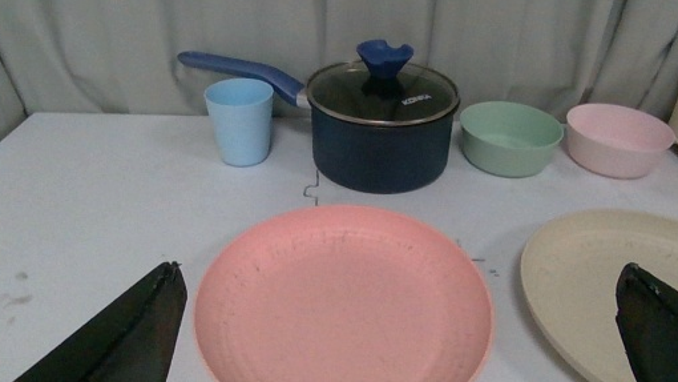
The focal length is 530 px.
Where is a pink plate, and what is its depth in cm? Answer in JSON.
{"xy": [343, 317], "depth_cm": 42.7}
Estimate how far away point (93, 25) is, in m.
0.63
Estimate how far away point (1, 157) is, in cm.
63.1
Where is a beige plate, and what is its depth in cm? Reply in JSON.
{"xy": [576, 254], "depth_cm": 47.5}
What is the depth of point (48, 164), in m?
0.62
